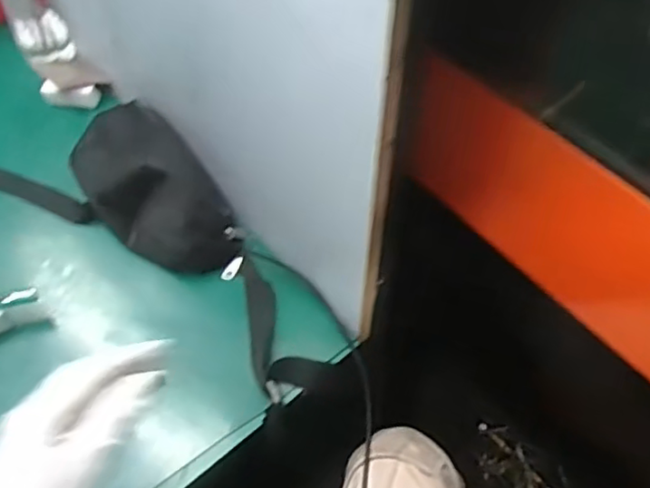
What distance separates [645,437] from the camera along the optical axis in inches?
44.69

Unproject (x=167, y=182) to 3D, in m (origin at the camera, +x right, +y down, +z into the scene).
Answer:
(-0.183, -0.071, 0.735)

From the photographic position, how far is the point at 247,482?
42.34 inches

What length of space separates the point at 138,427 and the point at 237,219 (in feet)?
0.887

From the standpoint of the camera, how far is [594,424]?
3.876ft

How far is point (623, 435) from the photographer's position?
45.47 inches

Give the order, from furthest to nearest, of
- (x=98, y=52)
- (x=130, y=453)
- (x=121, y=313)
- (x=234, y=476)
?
(x=234, y=476), (x=98, y=52), (x=121, y=313), (x=130, y=453)

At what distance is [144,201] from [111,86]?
30.4 cm

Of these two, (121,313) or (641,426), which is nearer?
(121,313)

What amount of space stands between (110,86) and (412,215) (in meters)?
0.617

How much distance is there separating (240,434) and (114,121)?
434 millimetres

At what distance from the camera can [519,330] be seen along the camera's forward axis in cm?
125.9

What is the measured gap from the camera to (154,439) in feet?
2.075

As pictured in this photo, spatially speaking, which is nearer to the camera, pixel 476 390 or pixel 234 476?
pixel 234 476

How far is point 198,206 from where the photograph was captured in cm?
74.6

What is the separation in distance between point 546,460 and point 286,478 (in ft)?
1.566

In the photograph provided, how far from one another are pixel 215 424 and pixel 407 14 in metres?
0.447

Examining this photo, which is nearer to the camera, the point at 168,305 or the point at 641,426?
the point at 168,305

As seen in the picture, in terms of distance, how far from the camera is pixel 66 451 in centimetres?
37.7

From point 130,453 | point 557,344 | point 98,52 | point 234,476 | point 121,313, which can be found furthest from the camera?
point 557,344

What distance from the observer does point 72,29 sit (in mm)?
1001

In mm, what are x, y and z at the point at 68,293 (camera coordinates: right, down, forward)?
(-305, 59, 749)

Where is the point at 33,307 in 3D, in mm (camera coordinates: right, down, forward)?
(-329, 72, 713)
